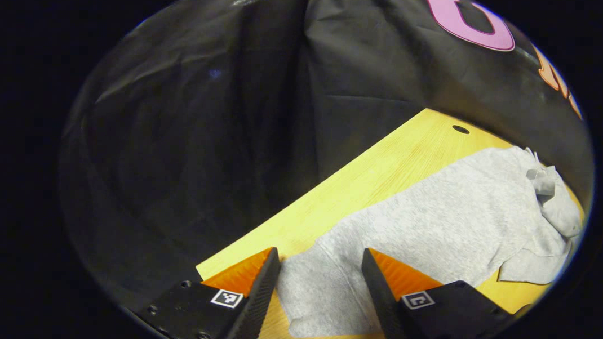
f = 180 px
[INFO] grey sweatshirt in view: YES
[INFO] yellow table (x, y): 368,176
